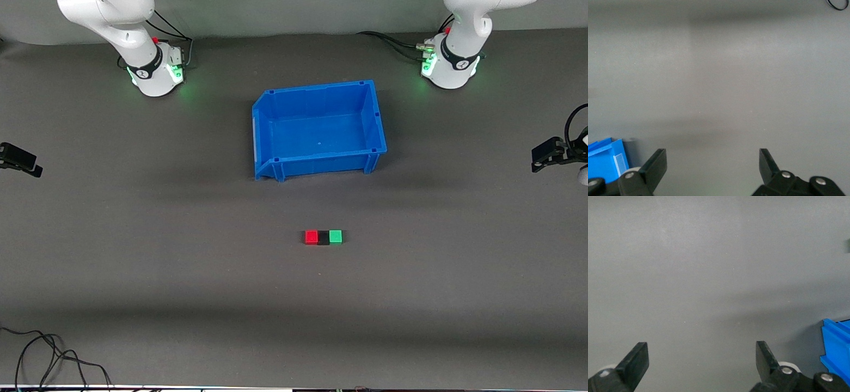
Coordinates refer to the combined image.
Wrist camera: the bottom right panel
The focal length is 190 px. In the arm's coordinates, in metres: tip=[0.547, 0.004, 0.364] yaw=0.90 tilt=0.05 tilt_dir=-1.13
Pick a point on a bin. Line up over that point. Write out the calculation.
Bin: at (843, 351)
Spot straight below the gripper: (713, 288)
Offset right in the picture ≈ 0.310 m
Offset up in the picture ≈ -0.140 m
Picture right, in the arm's axes = (cos(yaw), sin(yaw)) = (cos(0.90), sin(0.90)) = (0.622, 0.783)
Picture up, in the arm's axes = (-sin(yaw), cos(yaw)) = (-0.783, 0.622)
Move = offset right × picture right + offset up × picture up = 0.310 × (0.622, 0.783) + (-0.140) × (-0.783, 0.622) = (0.302, 0.156) m
Goal = tip + move = (0.547, 0.004) + (0.302, 0.156) = (0.849, 0.160) m
Distance to move = √(0.302² + 0.156²) = 0.340 m
Lined up before moving (within 0.02 m)? 0.340 ≥ 0.02, so no
